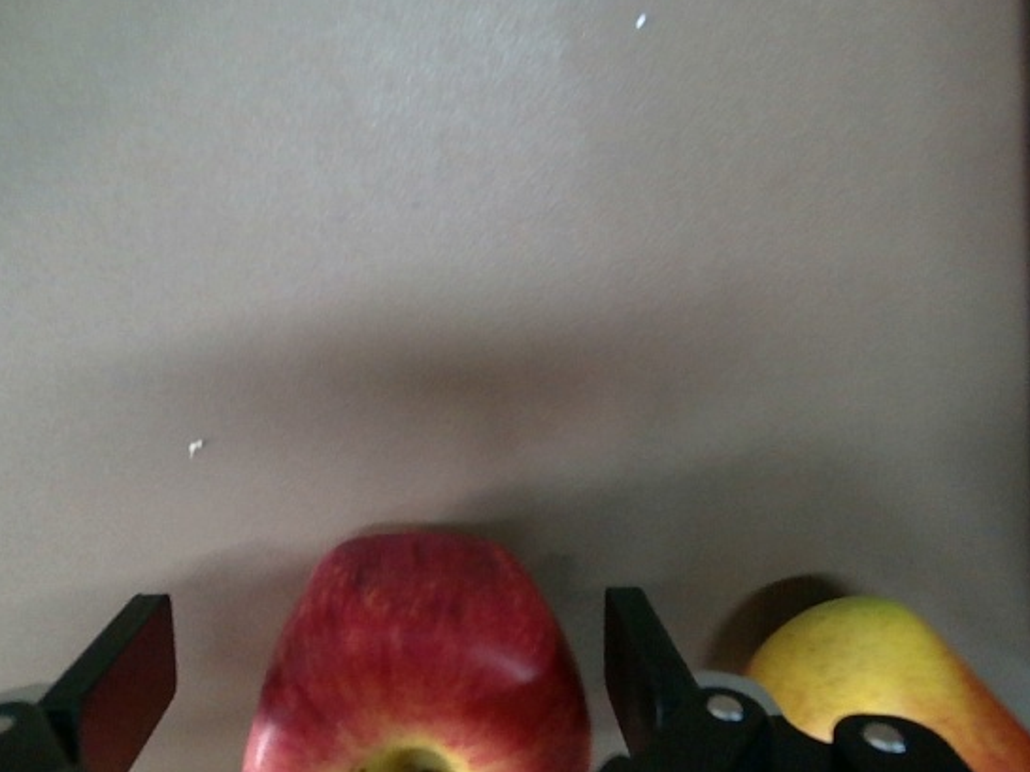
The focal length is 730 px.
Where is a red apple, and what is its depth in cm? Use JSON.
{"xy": [417, 655], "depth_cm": 12.6}
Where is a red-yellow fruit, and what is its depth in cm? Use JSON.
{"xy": [887, 684], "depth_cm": 14.7}
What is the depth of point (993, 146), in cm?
16.8
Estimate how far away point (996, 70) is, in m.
0.166
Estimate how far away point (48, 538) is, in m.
0.177
